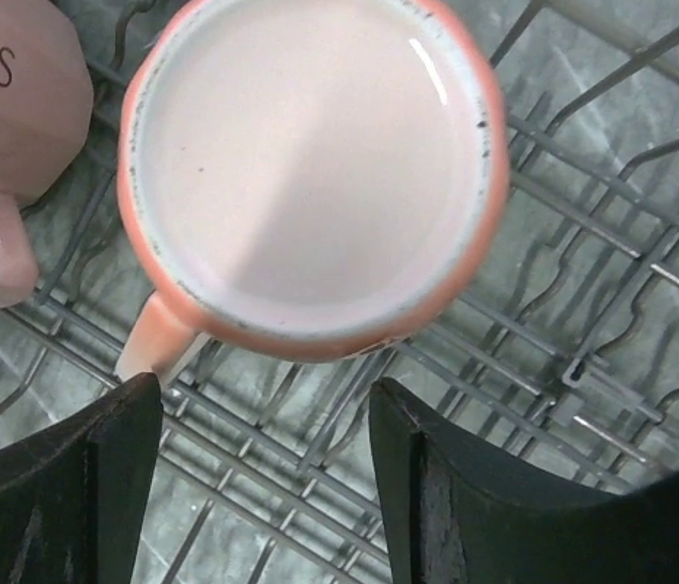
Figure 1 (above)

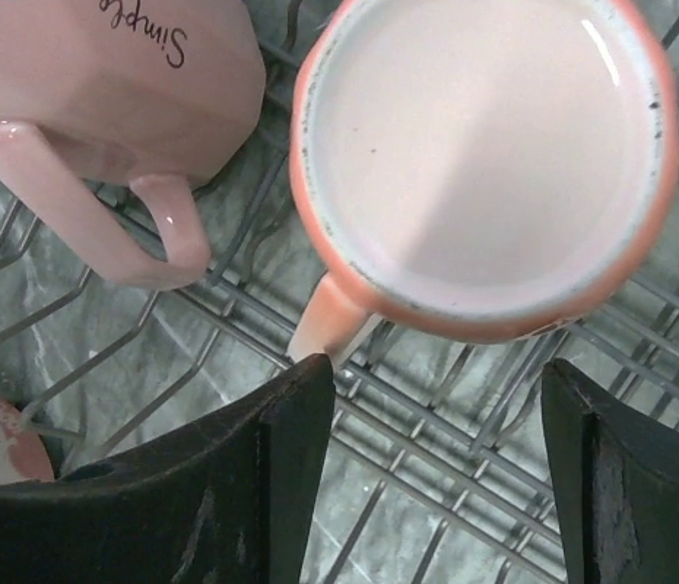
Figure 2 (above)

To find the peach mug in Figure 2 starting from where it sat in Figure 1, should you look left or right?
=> right
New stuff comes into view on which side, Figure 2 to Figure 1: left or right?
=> right
